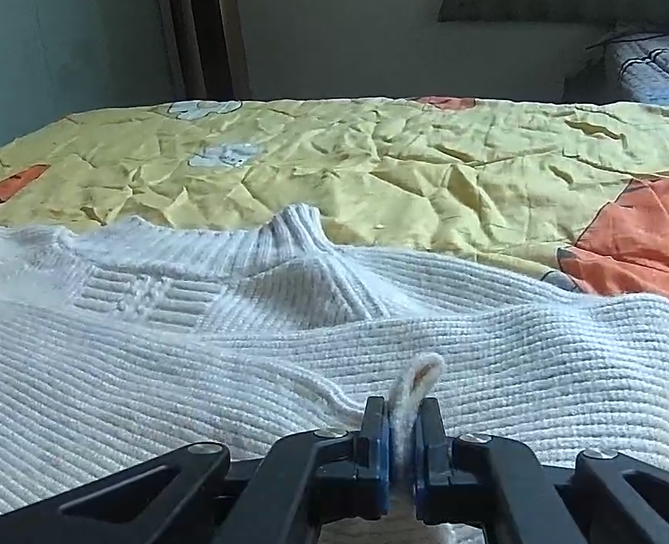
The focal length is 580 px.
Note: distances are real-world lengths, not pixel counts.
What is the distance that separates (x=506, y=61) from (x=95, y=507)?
53.18 inches

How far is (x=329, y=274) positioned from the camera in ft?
0.896

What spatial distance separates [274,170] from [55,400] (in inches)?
11.24

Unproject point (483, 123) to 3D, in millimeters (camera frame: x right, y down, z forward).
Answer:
(134, -136, 503)

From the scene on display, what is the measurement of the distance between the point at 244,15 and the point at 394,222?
4.058 ft

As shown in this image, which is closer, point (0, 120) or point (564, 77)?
point (0, 120)

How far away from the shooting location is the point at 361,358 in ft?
0.703

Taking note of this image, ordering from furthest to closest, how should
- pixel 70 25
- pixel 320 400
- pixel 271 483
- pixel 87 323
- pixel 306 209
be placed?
pixel 70 25, pixel 306 209, pixel 87 323, pixel 320 400, pixel 271 483

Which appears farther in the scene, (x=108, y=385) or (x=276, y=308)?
(x=276, y=308)

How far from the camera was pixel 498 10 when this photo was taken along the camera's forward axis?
1186 mm

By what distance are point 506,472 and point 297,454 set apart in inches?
1.32

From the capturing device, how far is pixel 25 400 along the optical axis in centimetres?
21.0

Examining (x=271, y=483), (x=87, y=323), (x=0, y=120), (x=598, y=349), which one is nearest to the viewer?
(x=271, y=483)

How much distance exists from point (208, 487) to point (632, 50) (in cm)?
107.0

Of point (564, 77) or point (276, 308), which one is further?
point (564, 77)

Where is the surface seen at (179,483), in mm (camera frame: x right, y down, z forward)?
(-24, 31, 80)

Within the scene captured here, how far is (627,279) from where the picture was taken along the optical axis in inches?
9.51

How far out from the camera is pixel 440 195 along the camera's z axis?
1.236 feet

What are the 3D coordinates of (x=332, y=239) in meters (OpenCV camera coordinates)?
(-0.001, -0.019, 0.332)

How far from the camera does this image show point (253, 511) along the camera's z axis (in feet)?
0.237

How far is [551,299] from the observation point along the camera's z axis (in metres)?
0.239

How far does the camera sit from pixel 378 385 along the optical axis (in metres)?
0.202

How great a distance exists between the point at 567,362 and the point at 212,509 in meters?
0.129
